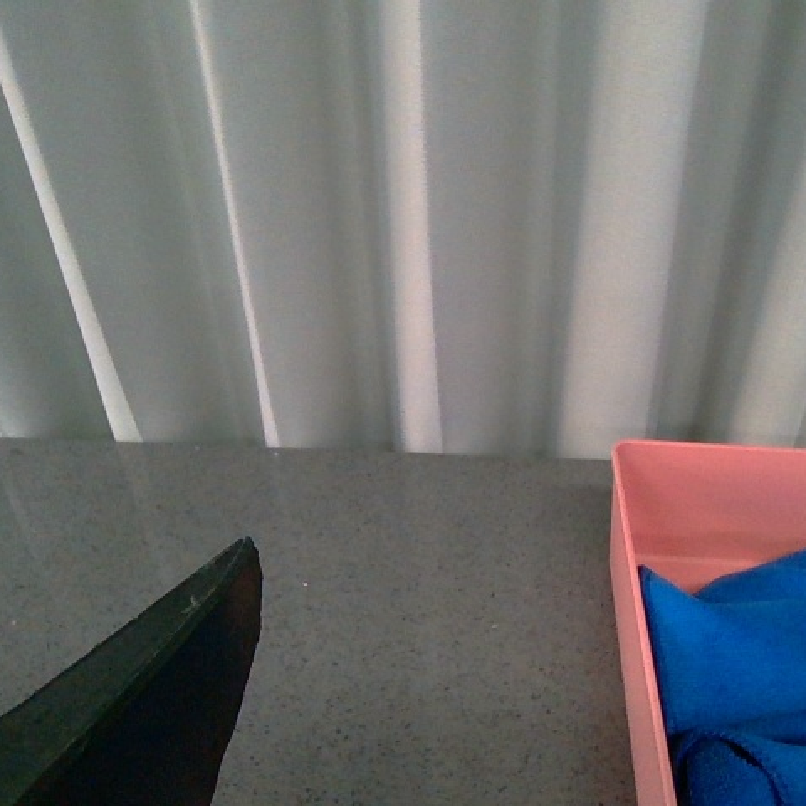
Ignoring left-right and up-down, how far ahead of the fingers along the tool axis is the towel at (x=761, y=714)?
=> 14.9 cm from the fingertips.
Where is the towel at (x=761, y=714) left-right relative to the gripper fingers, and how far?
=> It comes to 14.5 cm right.
